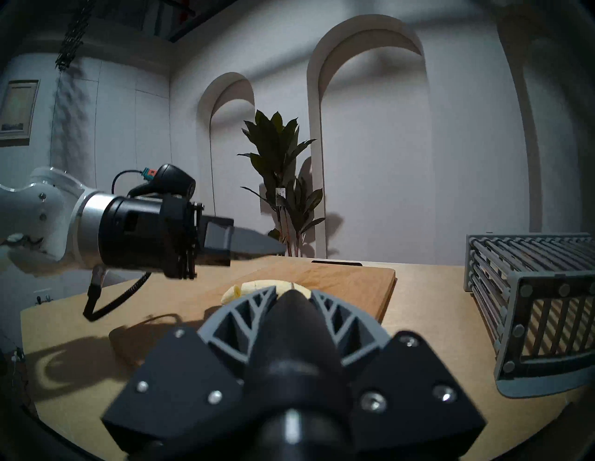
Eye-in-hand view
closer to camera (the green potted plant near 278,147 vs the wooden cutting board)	The wooden cutting board
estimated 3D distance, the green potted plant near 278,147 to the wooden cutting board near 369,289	132.7 cm
